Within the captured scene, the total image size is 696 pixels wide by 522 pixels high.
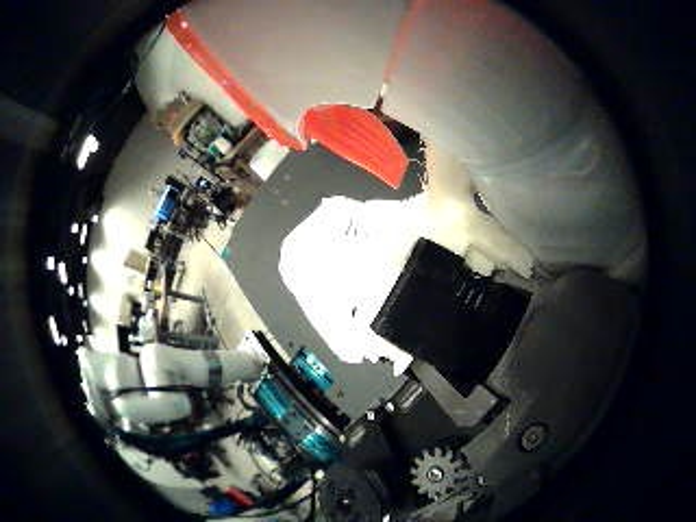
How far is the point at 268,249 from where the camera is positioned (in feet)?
1.433

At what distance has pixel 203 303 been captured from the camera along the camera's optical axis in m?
1.952

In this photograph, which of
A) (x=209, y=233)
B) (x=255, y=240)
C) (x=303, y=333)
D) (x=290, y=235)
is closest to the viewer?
(x=303, y=333)

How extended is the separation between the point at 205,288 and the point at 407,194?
10.004 feet

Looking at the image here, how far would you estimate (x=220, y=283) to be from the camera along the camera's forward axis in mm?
1903

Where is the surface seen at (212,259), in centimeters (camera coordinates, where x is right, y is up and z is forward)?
(-226.5, -3.6, 229.3)

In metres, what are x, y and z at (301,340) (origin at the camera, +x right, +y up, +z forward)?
(-0.091, -0.166, 0.303)

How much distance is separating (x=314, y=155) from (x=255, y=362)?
26.90 inches

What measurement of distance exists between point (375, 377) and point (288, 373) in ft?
0.945

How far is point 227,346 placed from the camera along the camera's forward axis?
1.462 metres

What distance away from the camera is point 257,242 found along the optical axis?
0.472m

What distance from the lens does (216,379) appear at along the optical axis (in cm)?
27.2

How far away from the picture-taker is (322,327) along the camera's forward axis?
27.7 cm

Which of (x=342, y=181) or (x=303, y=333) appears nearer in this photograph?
(x=303, y=333)

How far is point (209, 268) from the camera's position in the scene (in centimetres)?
222.7

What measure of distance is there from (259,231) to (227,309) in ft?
5.857

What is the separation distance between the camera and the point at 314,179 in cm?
45.7

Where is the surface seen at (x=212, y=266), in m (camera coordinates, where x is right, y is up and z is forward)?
(-2.183, -0.141, 2.208)

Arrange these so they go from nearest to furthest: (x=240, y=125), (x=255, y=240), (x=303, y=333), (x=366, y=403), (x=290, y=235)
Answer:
(x=366, y=403)
(x=303, y=333)
(x=290, y=235)
(x=255, y=240)
(x=240, y=125)

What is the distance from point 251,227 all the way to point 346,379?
0.539 metres

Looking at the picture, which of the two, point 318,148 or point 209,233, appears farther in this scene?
point 209,233

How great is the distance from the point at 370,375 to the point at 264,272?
350 mm

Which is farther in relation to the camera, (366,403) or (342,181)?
(342,181)
